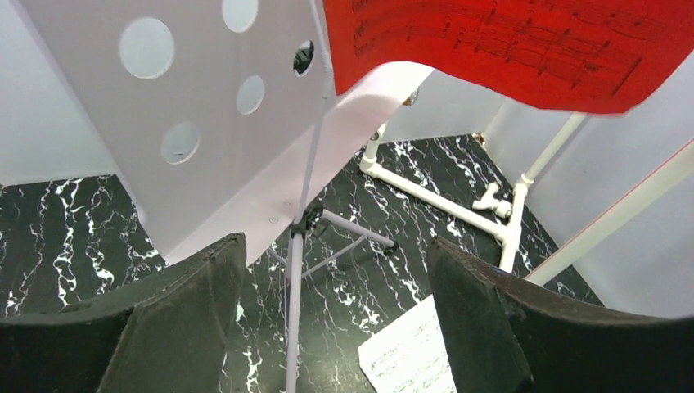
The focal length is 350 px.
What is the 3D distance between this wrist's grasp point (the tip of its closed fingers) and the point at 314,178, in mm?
79

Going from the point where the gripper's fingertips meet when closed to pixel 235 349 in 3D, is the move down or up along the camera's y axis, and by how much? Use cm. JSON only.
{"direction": "down", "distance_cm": 22.0}

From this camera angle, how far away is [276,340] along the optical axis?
580 mm

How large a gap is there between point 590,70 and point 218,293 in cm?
22.6

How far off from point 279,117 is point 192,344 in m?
0.138

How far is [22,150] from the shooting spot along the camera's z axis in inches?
24.93

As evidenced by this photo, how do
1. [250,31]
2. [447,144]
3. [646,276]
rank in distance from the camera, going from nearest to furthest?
[250,31] → [646,276] → [447,144]

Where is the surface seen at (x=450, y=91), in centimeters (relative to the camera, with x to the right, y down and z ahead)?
(27.2, -26.8, 87.1)

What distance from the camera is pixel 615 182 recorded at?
2.315ft

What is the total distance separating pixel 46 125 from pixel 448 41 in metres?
0.707

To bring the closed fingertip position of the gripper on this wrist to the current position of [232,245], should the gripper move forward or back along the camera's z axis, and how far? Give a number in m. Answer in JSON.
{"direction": "back", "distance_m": 0.021}

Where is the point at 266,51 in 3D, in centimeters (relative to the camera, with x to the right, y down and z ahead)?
(-3.5, -7.0, 16.5)

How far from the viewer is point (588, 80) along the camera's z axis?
0.203 metres

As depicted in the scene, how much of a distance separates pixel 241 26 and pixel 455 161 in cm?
86.8

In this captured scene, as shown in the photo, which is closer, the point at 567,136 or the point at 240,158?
the point at 240,158

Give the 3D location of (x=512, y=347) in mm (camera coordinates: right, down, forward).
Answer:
(37, 31, 75)

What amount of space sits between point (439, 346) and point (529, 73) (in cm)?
53.0

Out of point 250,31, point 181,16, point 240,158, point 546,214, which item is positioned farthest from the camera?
point 546,214

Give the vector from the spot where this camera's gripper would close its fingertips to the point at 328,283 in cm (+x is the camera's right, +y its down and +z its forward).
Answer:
(-2.0, 13.8, 51.0)

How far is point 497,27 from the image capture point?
0.207 metres

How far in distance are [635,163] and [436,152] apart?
422 mm

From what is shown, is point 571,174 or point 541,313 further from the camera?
point 571,174

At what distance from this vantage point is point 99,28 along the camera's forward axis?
0.328ft

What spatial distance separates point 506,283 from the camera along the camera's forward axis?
91 millimetres

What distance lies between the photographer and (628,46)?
0.606ft

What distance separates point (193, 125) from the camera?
150mm

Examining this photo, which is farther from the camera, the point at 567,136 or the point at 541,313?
the point at 567,136
